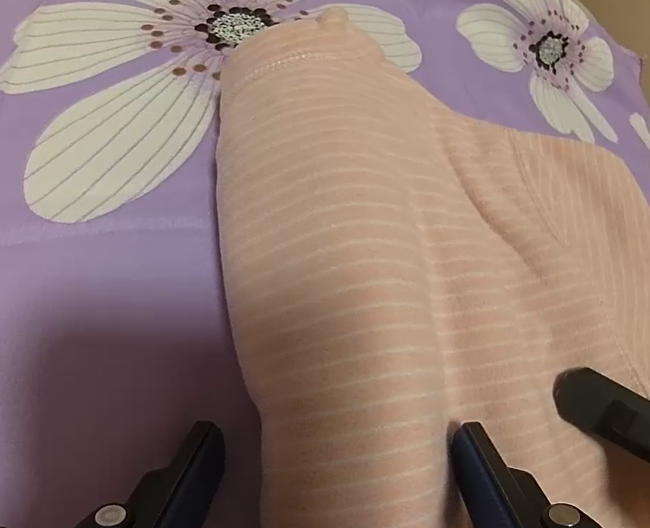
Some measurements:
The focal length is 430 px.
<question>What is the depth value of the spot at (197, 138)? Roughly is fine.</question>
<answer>6 inches</answer>
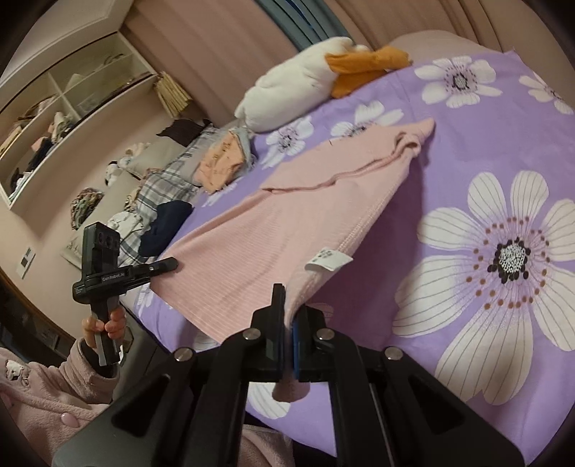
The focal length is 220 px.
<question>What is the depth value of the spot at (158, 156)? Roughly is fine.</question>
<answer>53 inches</answer>
